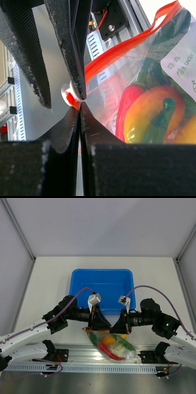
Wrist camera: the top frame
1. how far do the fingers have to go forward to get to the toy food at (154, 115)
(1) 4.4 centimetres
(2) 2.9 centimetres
(2)
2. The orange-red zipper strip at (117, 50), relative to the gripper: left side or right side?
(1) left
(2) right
(2)
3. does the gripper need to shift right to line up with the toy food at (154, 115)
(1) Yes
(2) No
(1)
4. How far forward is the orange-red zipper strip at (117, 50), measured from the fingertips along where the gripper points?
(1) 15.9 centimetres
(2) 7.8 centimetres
(2)
